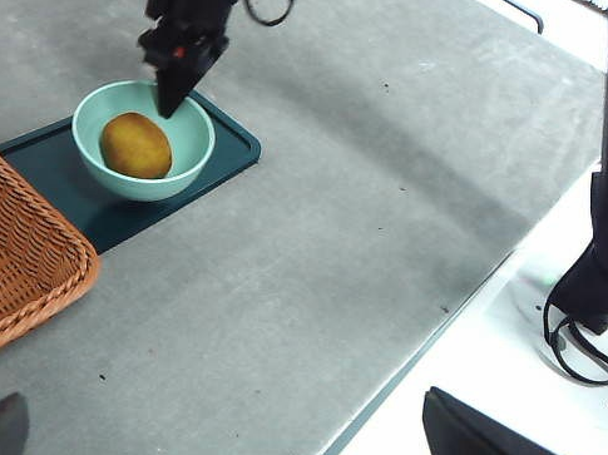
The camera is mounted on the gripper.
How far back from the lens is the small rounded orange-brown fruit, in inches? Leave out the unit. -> 20.7
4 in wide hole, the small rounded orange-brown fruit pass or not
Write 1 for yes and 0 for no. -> 1
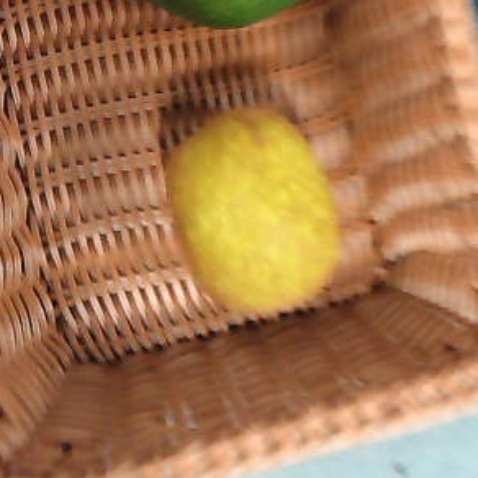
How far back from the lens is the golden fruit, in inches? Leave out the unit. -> 9.4
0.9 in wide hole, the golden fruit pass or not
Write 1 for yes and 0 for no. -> 0
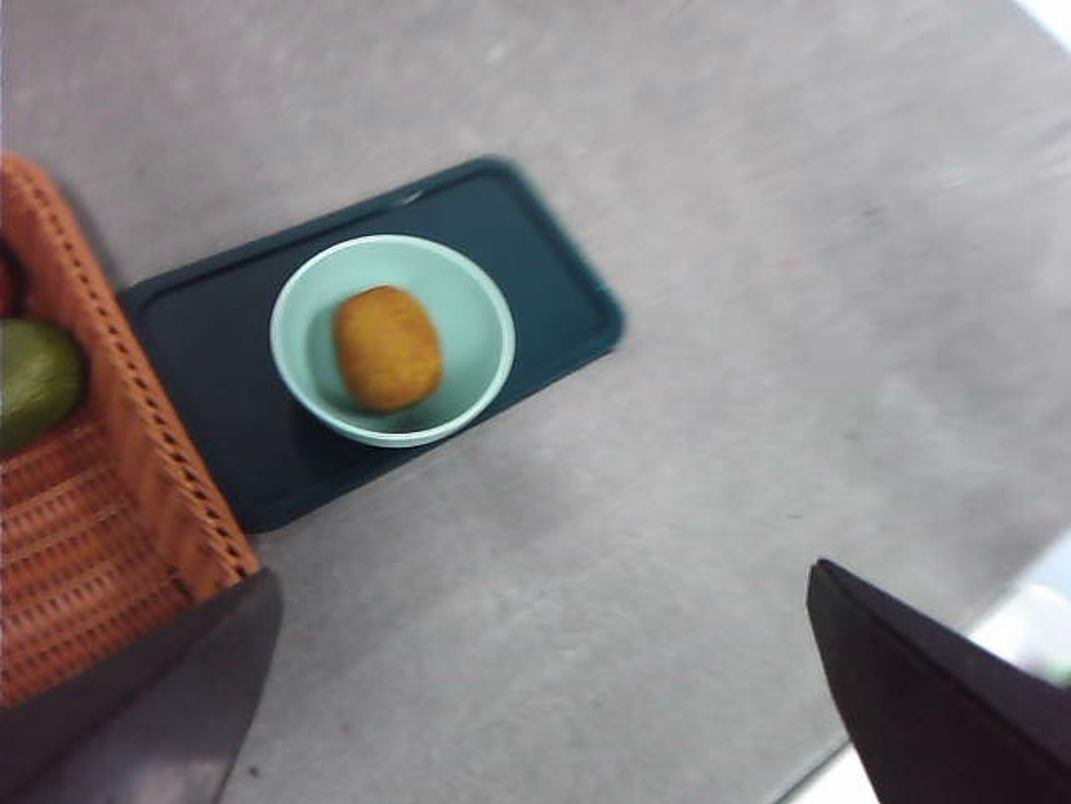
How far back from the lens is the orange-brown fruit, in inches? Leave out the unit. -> 15.7
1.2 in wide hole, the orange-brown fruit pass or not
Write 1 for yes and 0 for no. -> 0
